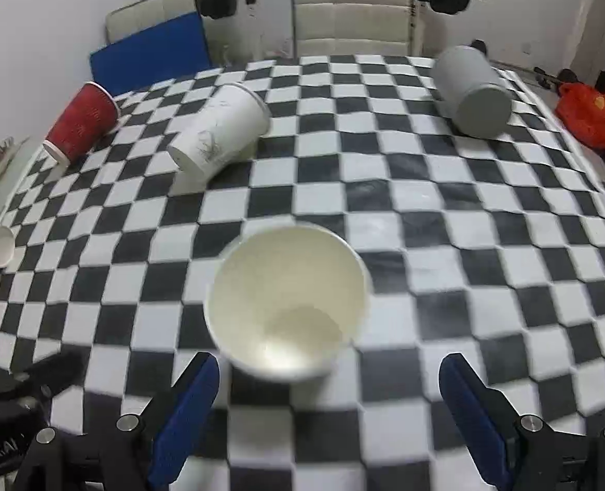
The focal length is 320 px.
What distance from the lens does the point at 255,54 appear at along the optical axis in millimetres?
1816

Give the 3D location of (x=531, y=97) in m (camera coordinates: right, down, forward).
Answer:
(0.373, -0.260, 0.392)

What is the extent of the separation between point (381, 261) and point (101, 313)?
0.800 ft

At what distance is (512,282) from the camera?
0.22 metres

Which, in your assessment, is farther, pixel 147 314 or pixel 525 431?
pixel 147 314

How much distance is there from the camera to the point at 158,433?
0.07 metres

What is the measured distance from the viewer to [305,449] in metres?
0.17

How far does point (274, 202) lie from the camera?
287mm

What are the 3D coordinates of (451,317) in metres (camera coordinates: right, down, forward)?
(0.108, 0.051, 0.212)

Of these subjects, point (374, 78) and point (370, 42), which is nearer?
point (374, 78)

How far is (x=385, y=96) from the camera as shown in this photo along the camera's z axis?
0.38 meters

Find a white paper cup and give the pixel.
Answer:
(286,303)

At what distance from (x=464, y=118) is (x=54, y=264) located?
48.1 centimetres

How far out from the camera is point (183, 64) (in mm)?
989

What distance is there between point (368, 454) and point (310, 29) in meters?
1.16

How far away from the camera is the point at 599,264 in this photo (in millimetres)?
219

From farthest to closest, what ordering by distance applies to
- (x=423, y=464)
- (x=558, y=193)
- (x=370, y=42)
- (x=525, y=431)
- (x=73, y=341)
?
1. (x=370, y=42)
2. (x=558, y=193)
3. (x=73, y=341)
4. (x=423, y=464)
5. (x=525, y=431)

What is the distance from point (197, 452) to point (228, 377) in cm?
5.9
